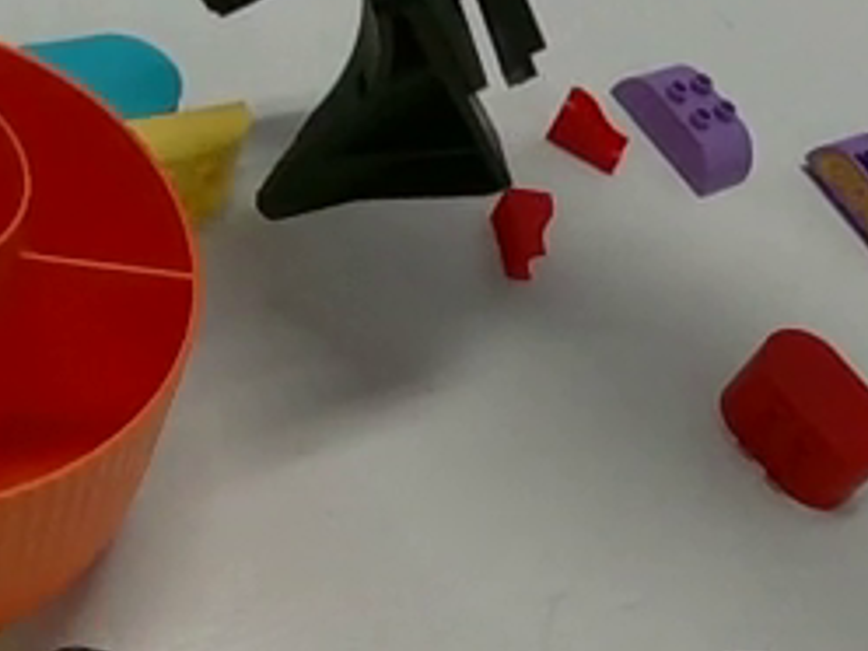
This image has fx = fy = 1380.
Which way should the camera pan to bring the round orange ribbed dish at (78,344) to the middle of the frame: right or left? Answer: left
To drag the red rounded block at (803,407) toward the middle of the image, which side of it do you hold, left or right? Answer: left
